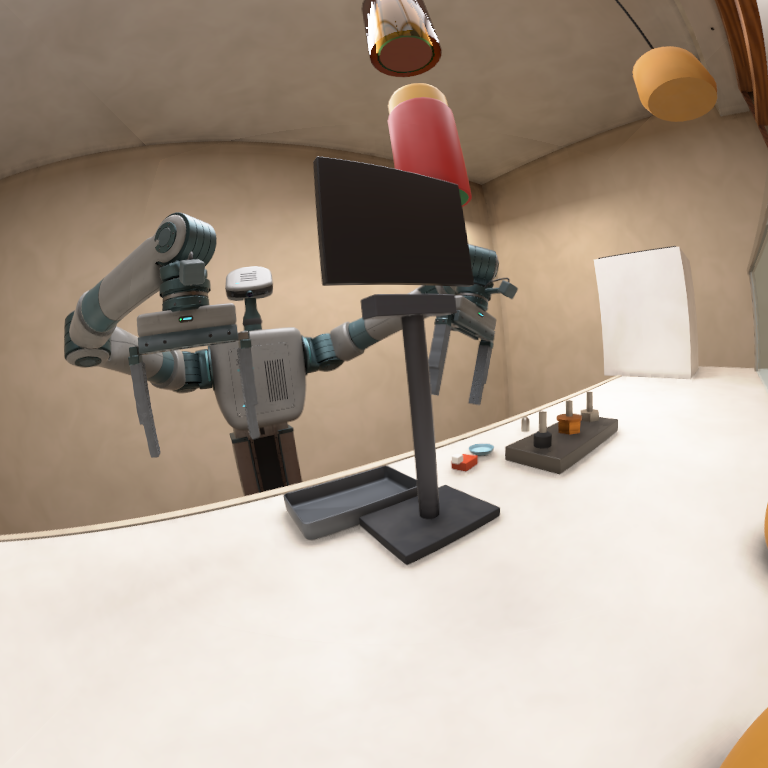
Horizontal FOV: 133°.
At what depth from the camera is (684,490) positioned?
33.8cm

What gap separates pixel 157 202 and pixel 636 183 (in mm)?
4250

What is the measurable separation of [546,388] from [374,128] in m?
3.307

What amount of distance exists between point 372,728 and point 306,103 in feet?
10.177

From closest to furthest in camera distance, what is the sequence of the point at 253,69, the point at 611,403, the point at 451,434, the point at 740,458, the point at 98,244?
the point at 740,458 → the point at 611,403 → the point at 253,69 → the point at 98,244 → the point at 451,434

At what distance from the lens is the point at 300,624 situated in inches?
9.94

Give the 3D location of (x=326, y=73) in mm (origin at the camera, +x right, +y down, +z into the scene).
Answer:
(-410, -2214, 1600)

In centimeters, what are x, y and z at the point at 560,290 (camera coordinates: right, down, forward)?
(192.2, -101.8, 315.9)

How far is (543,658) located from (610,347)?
5.382 ft

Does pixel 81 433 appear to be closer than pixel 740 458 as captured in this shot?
No

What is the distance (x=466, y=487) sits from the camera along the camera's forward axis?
52.7 centimetres

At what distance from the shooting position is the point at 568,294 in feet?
10.115

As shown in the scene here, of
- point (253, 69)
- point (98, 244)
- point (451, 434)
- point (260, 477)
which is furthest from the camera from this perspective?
point (451, 434)

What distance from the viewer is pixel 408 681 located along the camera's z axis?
0.181m

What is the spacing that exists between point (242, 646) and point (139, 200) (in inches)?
119.23

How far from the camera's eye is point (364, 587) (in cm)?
30.8

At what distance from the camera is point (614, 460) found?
50.9 cm

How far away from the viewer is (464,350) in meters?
3.627

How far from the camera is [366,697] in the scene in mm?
168

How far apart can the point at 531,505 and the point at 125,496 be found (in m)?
2.836

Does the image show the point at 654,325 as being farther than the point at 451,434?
No

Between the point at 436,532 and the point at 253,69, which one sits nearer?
the point at 436,532

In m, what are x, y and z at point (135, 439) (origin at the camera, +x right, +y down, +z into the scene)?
(-1.911, 0.427, 2.025)
